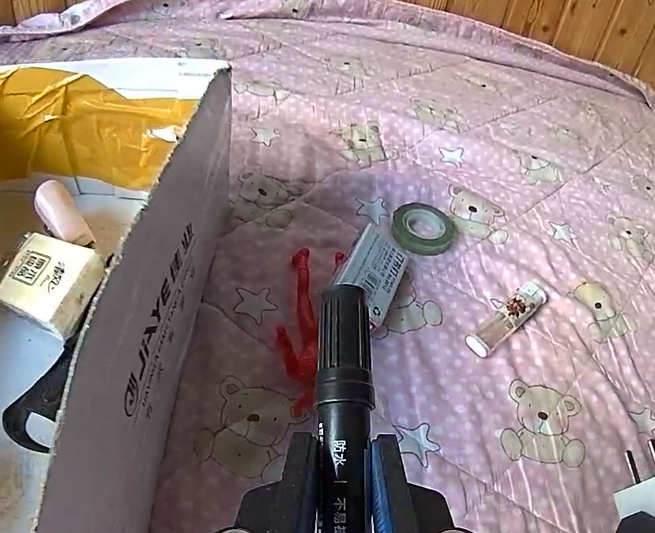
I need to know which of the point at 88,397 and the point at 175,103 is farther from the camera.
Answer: point at 175,103
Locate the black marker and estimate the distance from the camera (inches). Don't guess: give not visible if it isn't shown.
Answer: 342,482, 4.2 inches
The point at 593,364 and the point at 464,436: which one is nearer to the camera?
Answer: point at 464,436
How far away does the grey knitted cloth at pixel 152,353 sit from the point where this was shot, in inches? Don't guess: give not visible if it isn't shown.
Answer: not visible
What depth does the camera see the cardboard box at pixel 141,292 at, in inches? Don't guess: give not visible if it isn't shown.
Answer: 7.2
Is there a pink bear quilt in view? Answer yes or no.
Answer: Yes
